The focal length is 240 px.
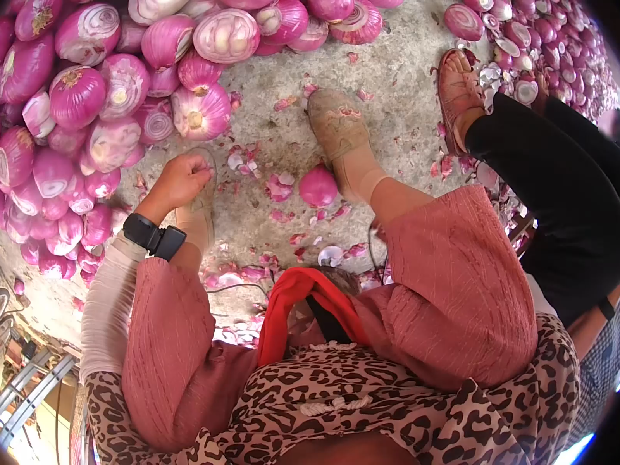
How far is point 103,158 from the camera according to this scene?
22.7 centimetres

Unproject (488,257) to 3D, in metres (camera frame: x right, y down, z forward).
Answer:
(0.143, 0.020, 0.150)

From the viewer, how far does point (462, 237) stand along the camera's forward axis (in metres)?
0.18

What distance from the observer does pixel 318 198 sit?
1.414 ft

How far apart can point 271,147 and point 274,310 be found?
28.5 cm

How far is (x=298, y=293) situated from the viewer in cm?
35.3

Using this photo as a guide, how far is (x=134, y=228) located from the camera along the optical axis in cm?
24.5

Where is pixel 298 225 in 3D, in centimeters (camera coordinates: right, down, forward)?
(-2.5, -1.5, 53.5)

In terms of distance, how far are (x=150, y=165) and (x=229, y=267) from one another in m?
0.31

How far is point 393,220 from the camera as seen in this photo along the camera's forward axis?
0.900 feet

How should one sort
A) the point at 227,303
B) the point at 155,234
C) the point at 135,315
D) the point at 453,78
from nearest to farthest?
1. the point at 135,315
2. the point at 155,234
3. the point at 453,78
4. the point at 227,303

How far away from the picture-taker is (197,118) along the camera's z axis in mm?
291

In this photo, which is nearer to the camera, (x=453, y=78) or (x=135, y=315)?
(x=135, y=315)

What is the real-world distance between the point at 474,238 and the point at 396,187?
15.7 centimetres

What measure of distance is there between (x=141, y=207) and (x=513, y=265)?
41.5 cm

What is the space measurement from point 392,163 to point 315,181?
0.626 feet

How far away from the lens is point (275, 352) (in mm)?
298

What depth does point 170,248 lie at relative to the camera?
290 millimetres

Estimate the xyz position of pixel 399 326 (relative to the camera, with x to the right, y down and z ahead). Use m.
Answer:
(0.072, 0.075, 0.170)

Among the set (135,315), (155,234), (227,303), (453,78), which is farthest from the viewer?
(227,303)

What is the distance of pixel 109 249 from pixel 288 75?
38.6 cm

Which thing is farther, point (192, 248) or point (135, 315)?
point (192, 248)
